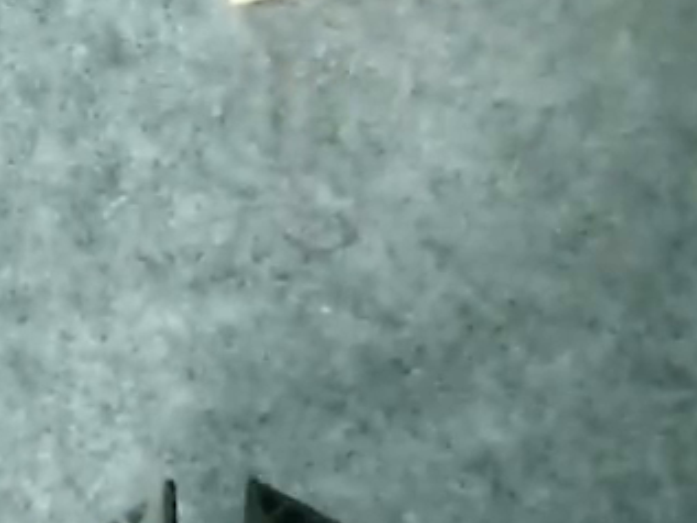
Are the camera and point (1, 343) separated by more than 7 cm?
=> Yes.
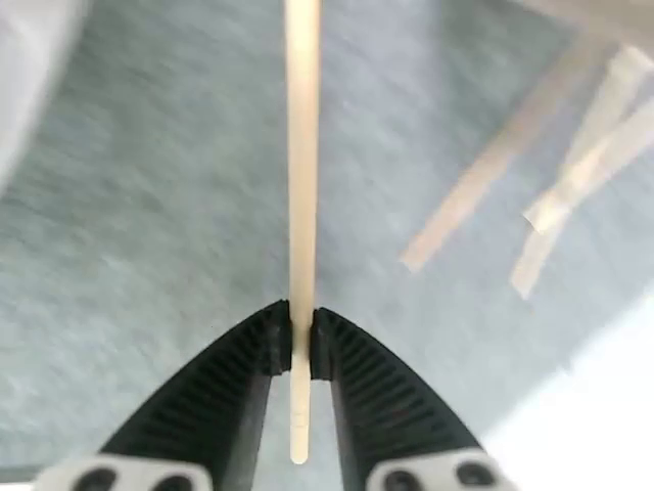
Are the camera and point (27, 124) separated by more than 30 cm?
=> No.
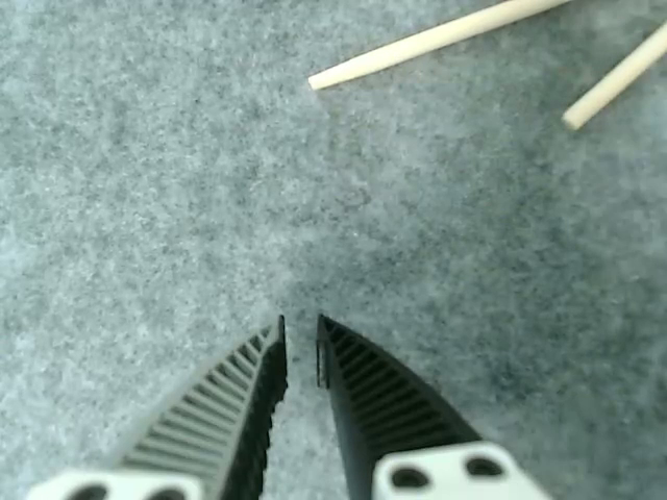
Are the camera and point (55, 52) separated by more than 10 cm?
=> Yes.
